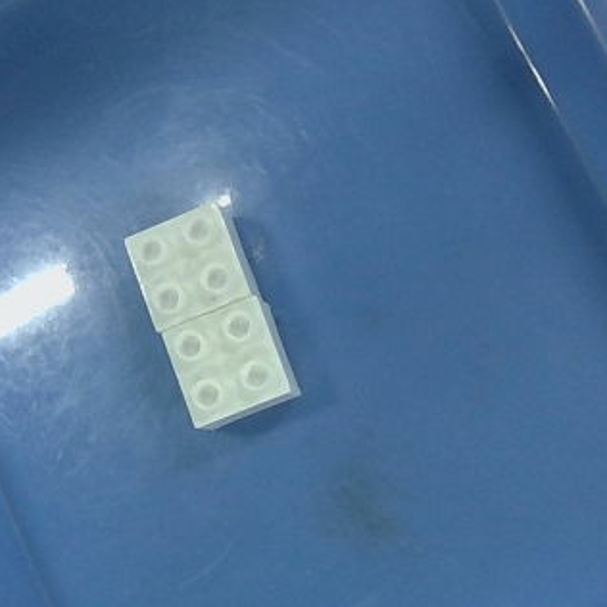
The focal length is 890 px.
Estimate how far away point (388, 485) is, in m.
0.280
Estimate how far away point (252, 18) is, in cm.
29.9
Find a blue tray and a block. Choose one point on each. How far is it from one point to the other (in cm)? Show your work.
Blue tray: at (575, 469), depth ≈ 27.3 cm
Block: at (191, 266), depth ≈ 27.6 cm
Offset in the image plane ≈ 13.3 cm
Depth offset = 27.6 − 27.3 = 0.3 cm
Total distance = √(offset in the image plane² + depth offset²) = √(13.3² + 0.3²) = 13.3 cm
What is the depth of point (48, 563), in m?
0.293
